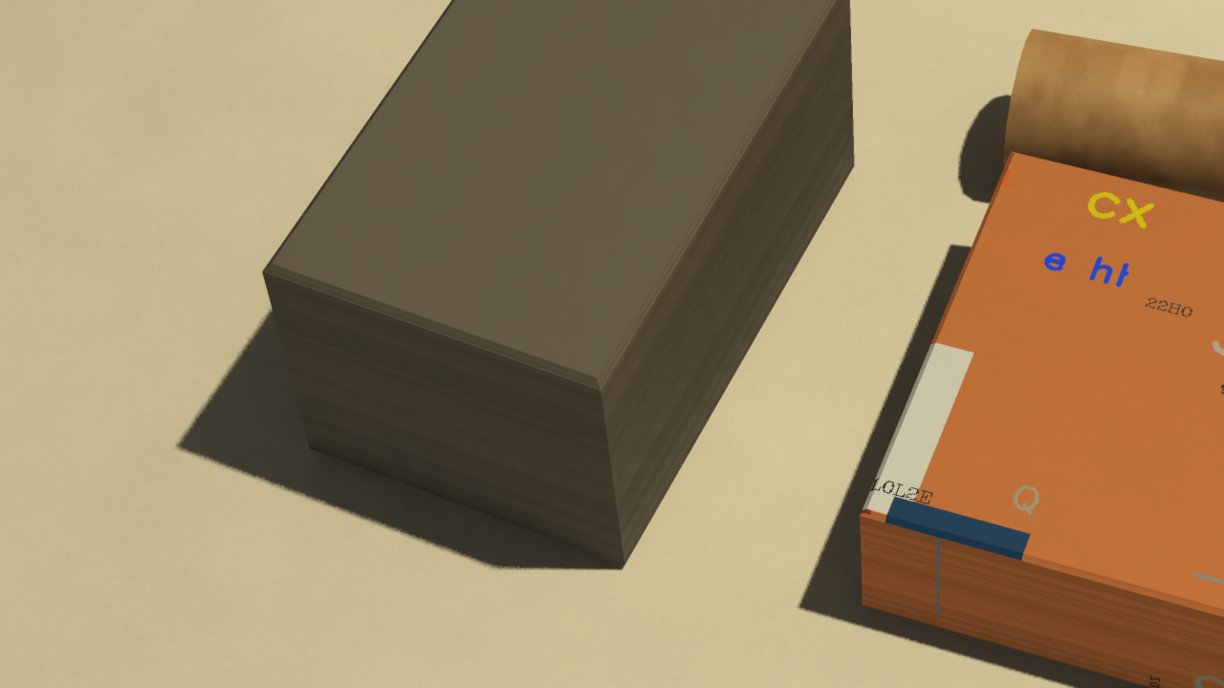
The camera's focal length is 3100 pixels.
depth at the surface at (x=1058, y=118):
20.4in
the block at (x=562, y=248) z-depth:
18.6in
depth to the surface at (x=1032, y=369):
18.9in
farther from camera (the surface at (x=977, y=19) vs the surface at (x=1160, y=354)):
The surface at (x=977, y=19)
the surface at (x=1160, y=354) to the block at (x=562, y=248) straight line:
3.7in
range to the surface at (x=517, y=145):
19.1in
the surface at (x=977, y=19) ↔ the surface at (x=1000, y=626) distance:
5.3in
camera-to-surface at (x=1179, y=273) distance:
19.2in
